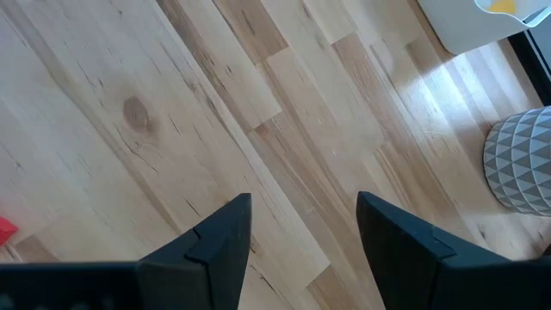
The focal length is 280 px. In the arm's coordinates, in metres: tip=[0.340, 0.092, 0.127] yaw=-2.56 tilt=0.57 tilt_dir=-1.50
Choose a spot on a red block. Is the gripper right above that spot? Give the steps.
Red block: at (9, 229)
Going straight down, the gripper lands at: (244, 197)
Gap right in the picture ~ -0.156 m
Gap up in the picture ~ -0.021 m
Picture right, in the arm's axes = (cos(yaw), sin(yaw)) = (cos(-2.56), sin(-2.56)) = (-0.836, -0.549)
Picture up, in the arm's axes = (-sin(yaw), cos(yaw)) = (0.549, -0.836)
Move = gap right * picture right + gap up * picture up = -0.156 * (-0.836, -0.549) + (-0.021) * (0.549, -0.836) = (0.119, 0.103) m
Goal = tip + move = (0.340, 0.092) + (0.119, 0.103) = (0.459, 0.195) m
Distance to move = sqrt(0.119**2 + 0.103**2) = 0.157 m
Lined up (within 0.02 m)? 0.157 >= 0.02, so no
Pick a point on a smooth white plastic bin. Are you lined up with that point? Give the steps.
Smooth white plastic bin: at (467, 26)
Going straight down, the gripper lands at: (244, 197)
Gap right in the picture ~ 0.248 m
Gap up in the picture ~ 0.192 m
Picture right, in the arm's axes = (cos(yaw), sin(yaw)) = (cos(-2.56), sin(-2.56)) = (-0.836, -0.549)
Picture up, in the arm's axes = (-sin(yaw), cos(yaw)) = (0.549, -0.836)
Move = gap right * picture right + gap up * picture up = 0.248 * (-0.836, -0.549) + 0.192 * (0.549, -0.836) = (-0.102, -0.297) m
Goal = tip + move = (0.340, 0.092) + (-0.102, -0.297) = (0.238, -0.205) m
Distance to move = sqrt((-0.102)**2 + (-0.297)**2) = 0.314 m
Lined up (within 0.02 m)? 0.314 >= 0.02, so no
